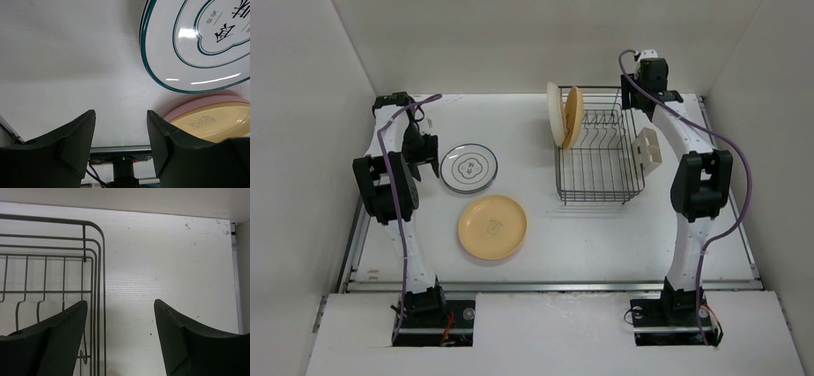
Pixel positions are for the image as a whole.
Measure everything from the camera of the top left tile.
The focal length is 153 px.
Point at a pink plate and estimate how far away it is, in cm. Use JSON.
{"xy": [191, 109], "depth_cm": 24.6}
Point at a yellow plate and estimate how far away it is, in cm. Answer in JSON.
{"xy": [211, 125], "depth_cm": 33.4}
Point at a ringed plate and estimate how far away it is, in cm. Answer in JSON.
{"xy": [187, 47], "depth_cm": 17.0}
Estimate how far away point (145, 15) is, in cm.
12.4
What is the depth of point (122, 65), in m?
0.197
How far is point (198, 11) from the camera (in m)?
0.139
